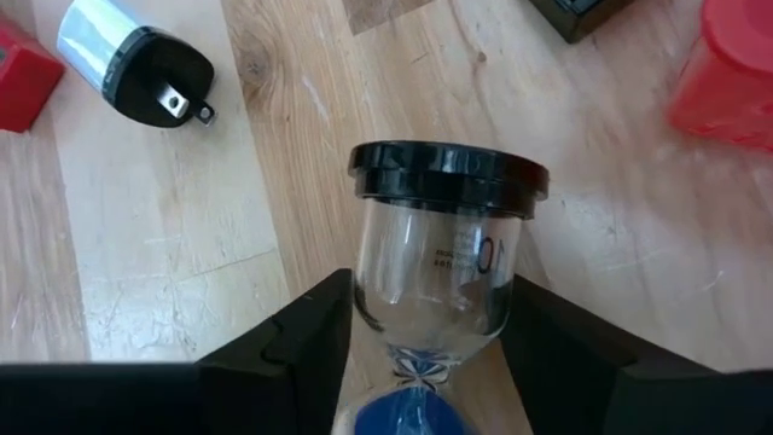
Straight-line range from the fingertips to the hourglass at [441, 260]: 2.8 centimeters.
